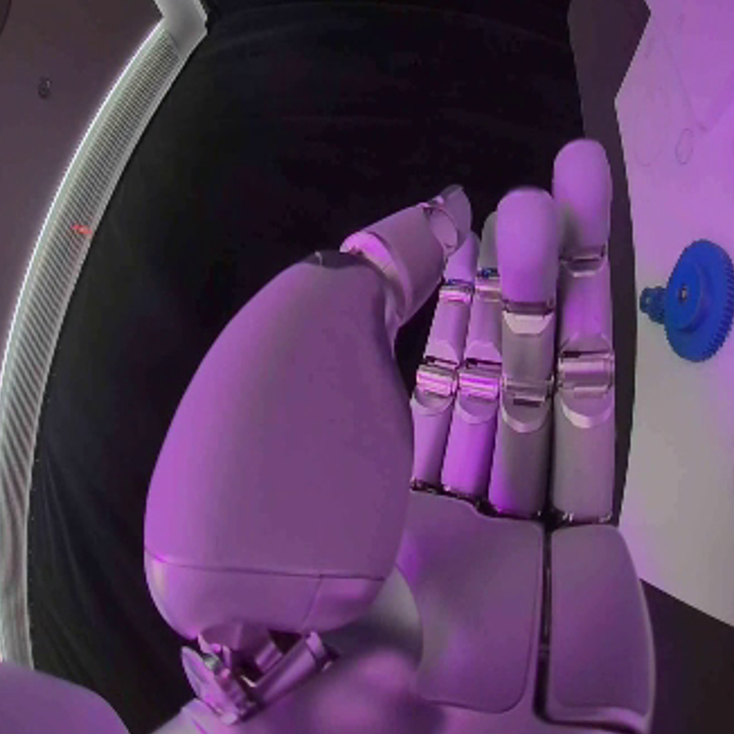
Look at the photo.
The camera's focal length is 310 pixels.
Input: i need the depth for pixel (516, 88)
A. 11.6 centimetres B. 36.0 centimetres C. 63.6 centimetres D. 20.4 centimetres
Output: C
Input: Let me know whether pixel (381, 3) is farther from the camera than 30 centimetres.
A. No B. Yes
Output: B
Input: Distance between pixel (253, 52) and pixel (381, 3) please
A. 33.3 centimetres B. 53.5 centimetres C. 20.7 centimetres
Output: B
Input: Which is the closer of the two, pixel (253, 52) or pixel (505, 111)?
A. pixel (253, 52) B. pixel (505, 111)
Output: B
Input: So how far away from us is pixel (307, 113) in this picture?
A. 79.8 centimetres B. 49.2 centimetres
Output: A
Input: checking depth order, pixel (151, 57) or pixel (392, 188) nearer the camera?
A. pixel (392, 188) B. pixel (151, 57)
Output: A
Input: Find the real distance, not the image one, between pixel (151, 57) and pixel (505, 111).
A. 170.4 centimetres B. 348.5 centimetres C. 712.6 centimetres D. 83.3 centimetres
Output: A
